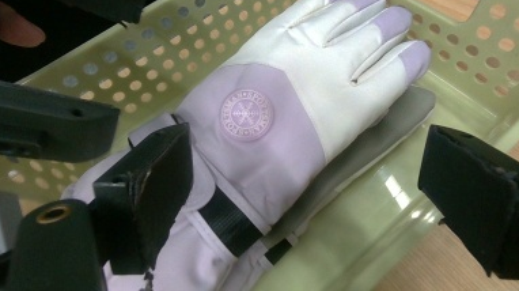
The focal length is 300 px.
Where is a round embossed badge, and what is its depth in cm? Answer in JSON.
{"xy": [246, 109], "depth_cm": 16.4}
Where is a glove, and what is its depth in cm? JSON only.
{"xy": [314, 79], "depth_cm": 16.8}
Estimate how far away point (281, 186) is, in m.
0.148
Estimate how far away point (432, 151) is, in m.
0.086
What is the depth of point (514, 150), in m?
0.202
